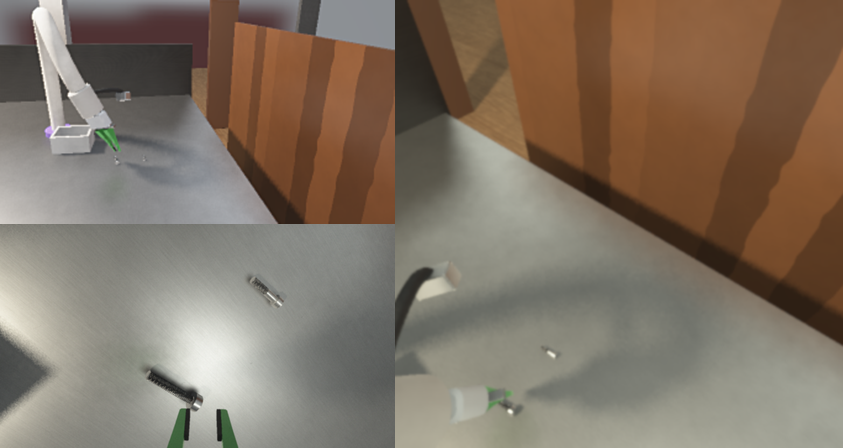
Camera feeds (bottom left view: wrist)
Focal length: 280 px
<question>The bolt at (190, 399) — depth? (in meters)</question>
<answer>approximately 0.177 meters</answer>
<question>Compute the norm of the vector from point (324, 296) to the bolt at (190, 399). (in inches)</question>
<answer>approximately 4.5 inches</answer>
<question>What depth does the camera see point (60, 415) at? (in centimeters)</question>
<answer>approximately 16.6 centimeters</answer>
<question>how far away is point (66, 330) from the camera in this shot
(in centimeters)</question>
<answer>approximately 15.5 centimeters</answer>
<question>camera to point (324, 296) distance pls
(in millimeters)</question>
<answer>approximately 195 millimeters</answer>
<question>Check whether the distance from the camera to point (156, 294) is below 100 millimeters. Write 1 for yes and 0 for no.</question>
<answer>0</answer>
